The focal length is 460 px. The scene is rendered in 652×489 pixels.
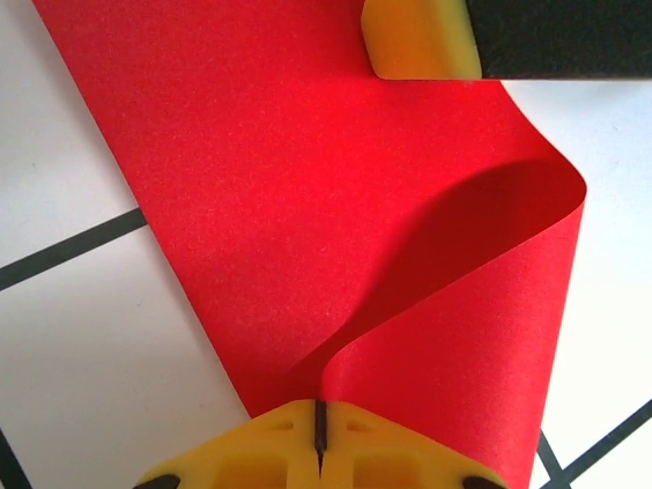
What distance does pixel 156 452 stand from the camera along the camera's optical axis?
8.8 cm

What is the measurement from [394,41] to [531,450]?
9.7 centimetres

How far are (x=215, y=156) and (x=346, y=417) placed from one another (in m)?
0.059

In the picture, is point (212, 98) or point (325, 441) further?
point (212, 98)

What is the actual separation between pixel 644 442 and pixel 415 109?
0.104 m

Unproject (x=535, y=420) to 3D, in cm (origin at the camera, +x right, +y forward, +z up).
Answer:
(5.0, 10.8, -4.2)

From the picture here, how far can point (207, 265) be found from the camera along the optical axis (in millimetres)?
94

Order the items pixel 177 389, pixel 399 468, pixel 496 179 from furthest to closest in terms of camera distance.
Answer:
pixel 496 179, pixel 177 389, pixel 399 468

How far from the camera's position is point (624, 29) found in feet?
0.207

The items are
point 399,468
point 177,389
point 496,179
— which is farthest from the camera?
point 496,179

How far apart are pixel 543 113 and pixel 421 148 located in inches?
1.56

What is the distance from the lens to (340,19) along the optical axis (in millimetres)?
111

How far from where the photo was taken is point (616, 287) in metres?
0.123

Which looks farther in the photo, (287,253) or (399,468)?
(287,253)

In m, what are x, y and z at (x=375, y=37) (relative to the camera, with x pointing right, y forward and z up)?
(0.011, 0.102, 0.046)

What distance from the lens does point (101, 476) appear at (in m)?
0.085

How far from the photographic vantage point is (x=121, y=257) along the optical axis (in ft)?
0.299

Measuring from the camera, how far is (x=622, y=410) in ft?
0.387

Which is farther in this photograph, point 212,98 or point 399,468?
point 212,98

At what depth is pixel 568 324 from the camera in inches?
4.61

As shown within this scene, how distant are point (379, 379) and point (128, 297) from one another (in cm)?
5.5

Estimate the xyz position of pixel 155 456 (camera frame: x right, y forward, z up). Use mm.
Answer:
(-34, 88, -42)

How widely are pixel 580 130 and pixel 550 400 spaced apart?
0.238 ft
